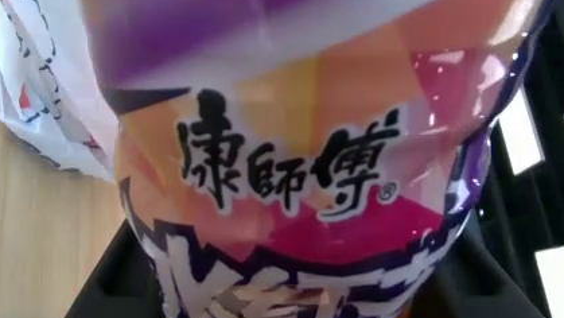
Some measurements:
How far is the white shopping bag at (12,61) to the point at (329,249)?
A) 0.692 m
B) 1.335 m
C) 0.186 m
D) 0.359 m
C
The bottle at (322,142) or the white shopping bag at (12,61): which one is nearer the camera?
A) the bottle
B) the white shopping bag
A
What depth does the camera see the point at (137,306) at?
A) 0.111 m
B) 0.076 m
B
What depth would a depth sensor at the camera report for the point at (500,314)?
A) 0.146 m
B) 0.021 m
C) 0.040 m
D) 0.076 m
D
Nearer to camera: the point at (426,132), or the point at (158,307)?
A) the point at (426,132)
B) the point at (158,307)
A
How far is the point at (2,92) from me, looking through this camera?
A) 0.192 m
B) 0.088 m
A
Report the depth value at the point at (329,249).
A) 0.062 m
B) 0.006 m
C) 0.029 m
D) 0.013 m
A
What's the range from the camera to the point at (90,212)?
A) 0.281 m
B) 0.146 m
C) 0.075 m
A
